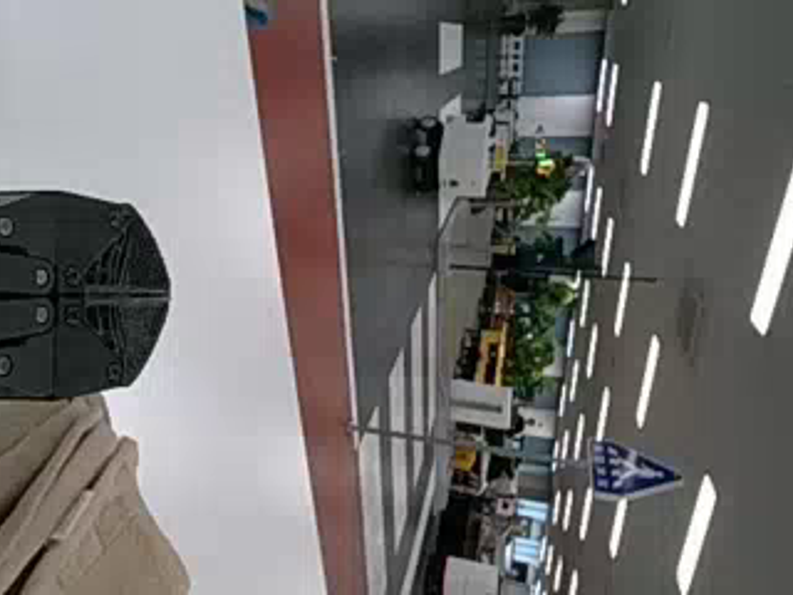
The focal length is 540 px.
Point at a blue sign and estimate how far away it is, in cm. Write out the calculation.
Position in the image: (630, 477)
Endpoints: (593, 471), (677, 471)
Apparent size = 677 - 593 = 84 px
True size ≈ 45.4 cm
Distance from the camera = focal length × true size / apparent size = 540 × 45.4 / 84 = 291.9 cm
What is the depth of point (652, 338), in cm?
650.4
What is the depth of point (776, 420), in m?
3.437
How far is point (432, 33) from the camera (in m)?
5.649
